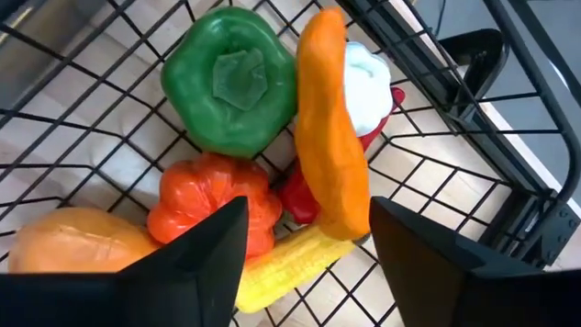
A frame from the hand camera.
Please tell me the depth of point column 402, row 230 as seen from the camera.
8.4 centimeters

Please tell me the depth of point column 35, row 143 as seen from the camera.
17.2 centimeters

Please tell me the depth of point column 307, row 304 as seen from the camera.
25.4 centimeters

Please tell me the depth of point column 229, row 182 as seen from the camera.
17.2 centimeters

Please tell me the depth of point column 530, row 223 as seen from the camera.
30.0 centimeters

Please tell me the depth of point column 316, row 59 as seen from the camera.
14.1 centimeters

From the camera, how far is point column 195, row 133?
15.2 centimeters

Estimate the real-world distance between point column 316, row 59 and point column 195, row 133.
7.1 centimeters

